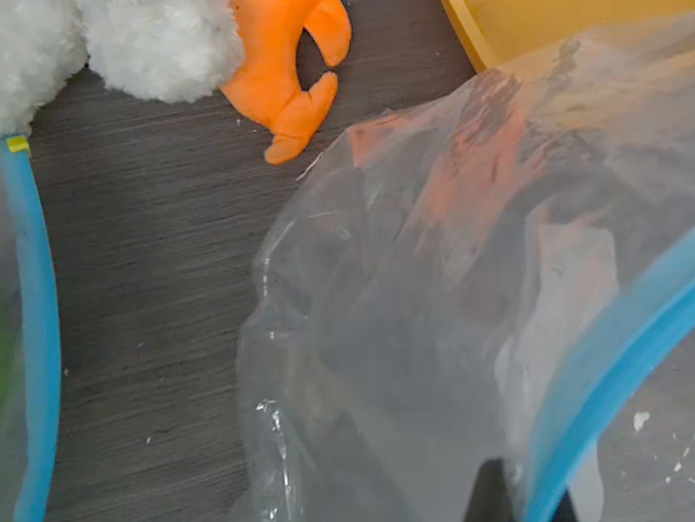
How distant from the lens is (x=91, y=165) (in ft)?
1.405

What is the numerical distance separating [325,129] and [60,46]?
0.482ft

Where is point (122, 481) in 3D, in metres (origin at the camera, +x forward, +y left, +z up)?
(0.373, 0.102, -0.096)

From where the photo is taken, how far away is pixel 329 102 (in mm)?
402

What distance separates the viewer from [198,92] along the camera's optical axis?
1.129ft

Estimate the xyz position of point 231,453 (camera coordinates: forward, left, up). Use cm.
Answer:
(36.9, 5.2, -8.7)

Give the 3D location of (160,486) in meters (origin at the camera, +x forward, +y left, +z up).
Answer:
(0.369, 0.084, -0.098)

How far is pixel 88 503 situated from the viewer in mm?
372

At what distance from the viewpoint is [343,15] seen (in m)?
0.410

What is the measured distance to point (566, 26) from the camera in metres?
0.412

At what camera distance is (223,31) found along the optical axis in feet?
1.083

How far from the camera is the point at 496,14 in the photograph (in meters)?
0.422

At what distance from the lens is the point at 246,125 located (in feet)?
1.389
